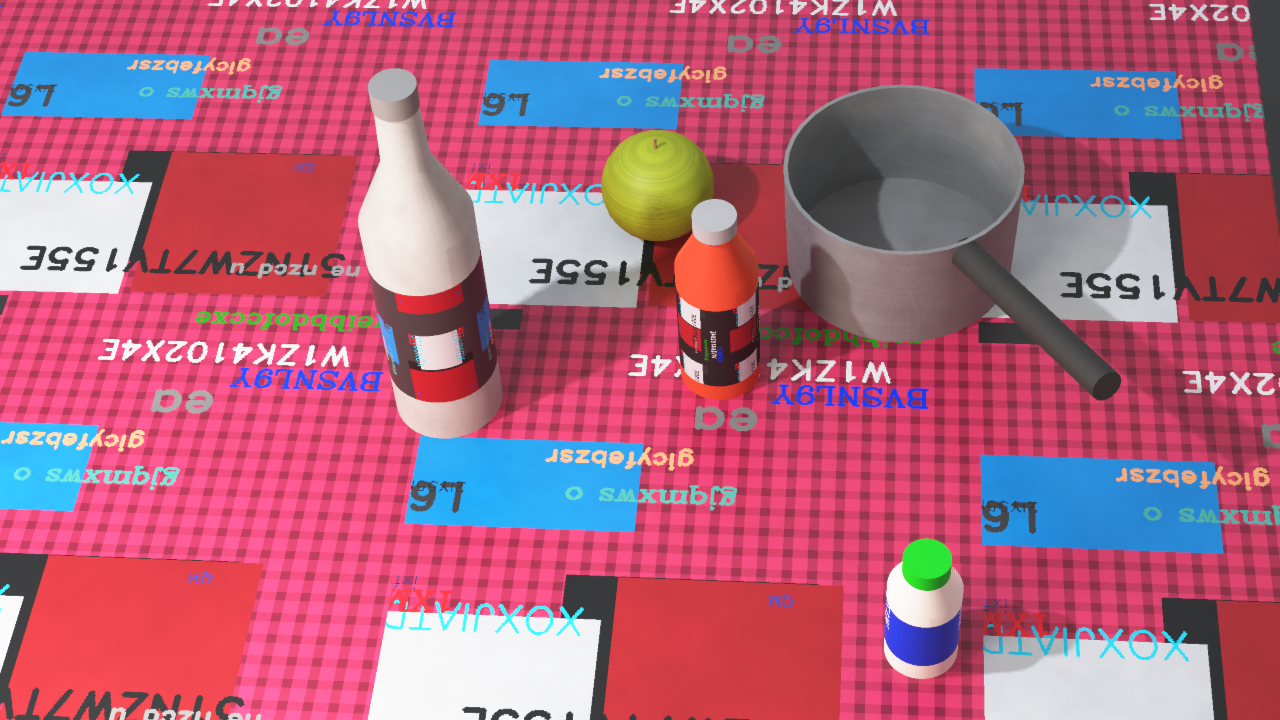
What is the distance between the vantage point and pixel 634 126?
1.787m

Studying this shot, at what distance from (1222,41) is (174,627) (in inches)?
36.98

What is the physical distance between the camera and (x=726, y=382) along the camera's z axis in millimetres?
1588

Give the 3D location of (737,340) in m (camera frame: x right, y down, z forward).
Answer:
(0.067, -0.013, 1.558)

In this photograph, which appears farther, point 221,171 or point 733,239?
point 221,171

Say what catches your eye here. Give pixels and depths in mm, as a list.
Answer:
- pot (916, 200): 1713 mm

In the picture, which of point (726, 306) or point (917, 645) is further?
point (726, 306)

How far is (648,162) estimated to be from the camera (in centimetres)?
165.3

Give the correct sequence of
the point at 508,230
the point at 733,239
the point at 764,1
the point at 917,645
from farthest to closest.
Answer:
the point at 764,1
the point at 508,230
the point at 733,239
the point at 917,645

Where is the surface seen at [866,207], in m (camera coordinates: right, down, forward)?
(0.171, -0.115, 1.711)

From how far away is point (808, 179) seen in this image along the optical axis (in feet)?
5.529

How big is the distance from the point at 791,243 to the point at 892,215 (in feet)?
0.354

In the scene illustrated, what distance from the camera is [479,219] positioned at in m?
1.730

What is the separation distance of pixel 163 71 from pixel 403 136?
526mm

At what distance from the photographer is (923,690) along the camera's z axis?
56.69 inches

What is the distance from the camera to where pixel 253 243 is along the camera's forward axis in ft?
5.663

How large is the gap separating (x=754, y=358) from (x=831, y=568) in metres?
0.169

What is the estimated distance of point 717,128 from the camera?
1780 millimetres
